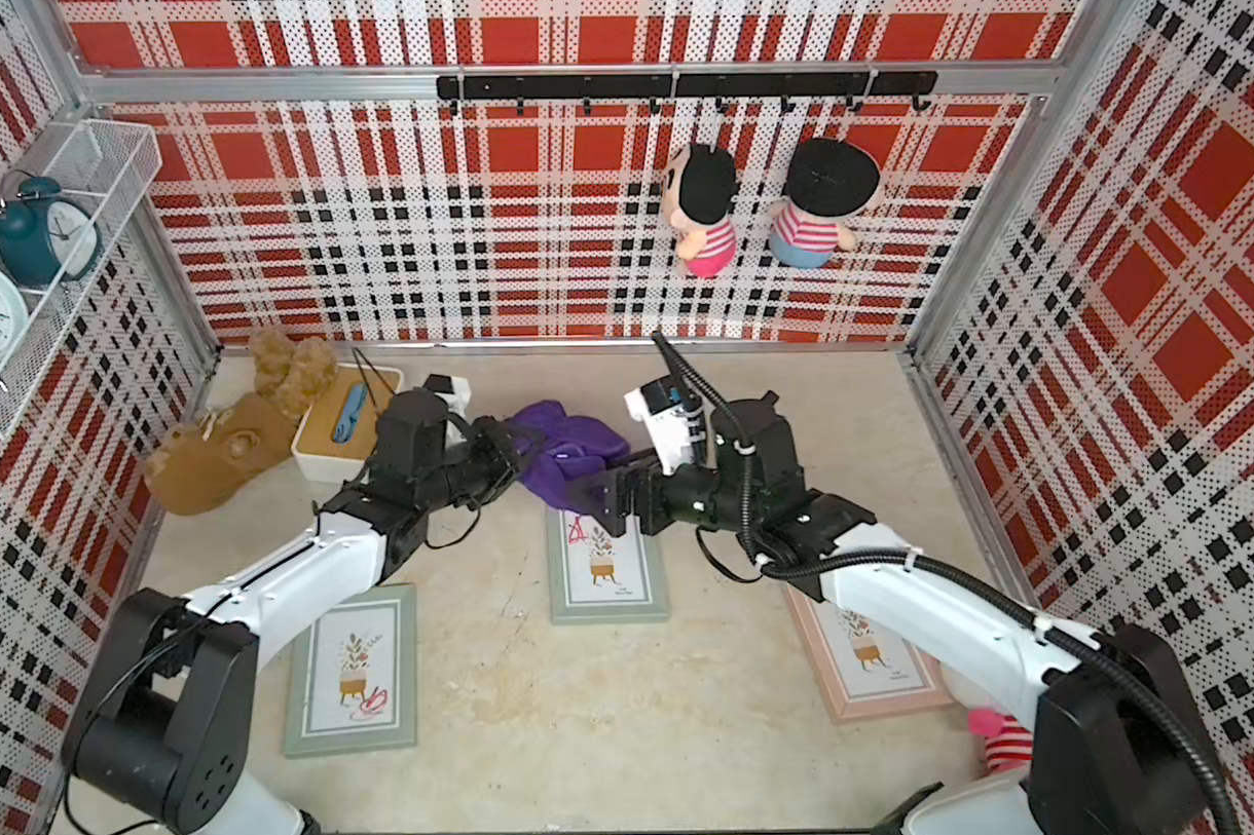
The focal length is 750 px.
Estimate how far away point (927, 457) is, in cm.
109.7
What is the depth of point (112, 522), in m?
1.01
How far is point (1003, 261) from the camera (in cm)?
107.0
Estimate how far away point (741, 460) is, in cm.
62.7
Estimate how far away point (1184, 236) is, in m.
0.78
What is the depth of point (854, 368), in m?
1.23
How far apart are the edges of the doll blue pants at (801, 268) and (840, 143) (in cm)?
16.3
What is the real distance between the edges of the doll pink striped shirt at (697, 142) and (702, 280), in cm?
18.0
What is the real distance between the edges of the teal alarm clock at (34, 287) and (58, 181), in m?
0.11
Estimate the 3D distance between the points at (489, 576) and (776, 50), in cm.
74.2
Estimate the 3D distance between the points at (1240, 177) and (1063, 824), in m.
0.64
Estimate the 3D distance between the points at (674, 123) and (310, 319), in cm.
65.6
